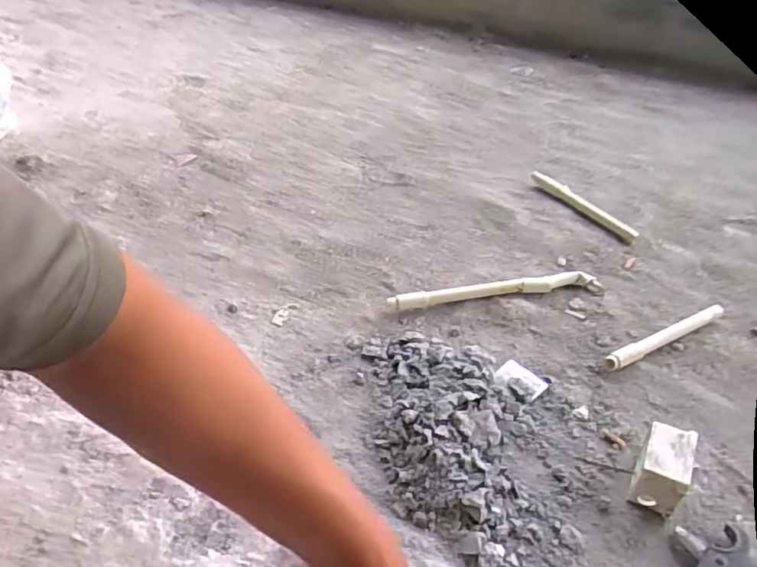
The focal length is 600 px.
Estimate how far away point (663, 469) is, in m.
0.66
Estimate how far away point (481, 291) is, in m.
0.92
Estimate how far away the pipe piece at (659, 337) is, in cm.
87.1
